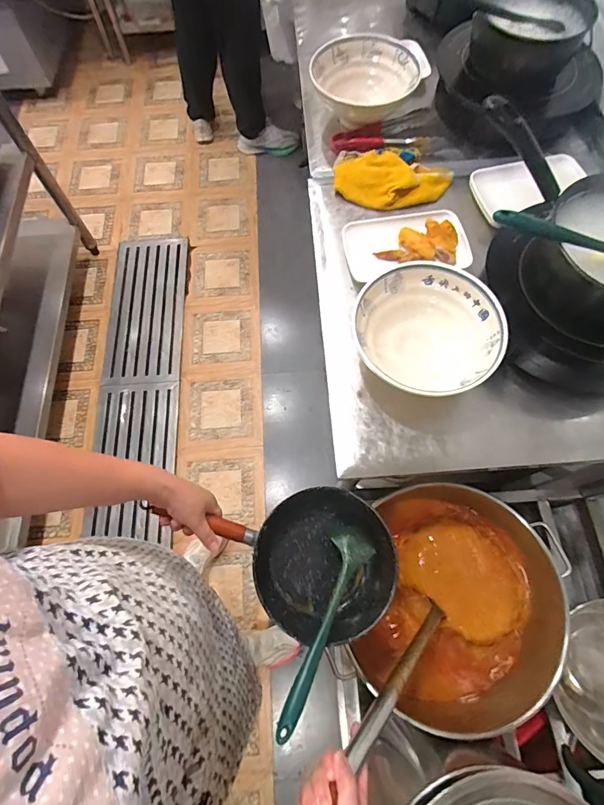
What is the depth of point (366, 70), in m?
0.81
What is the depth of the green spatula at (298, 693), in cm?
55.9
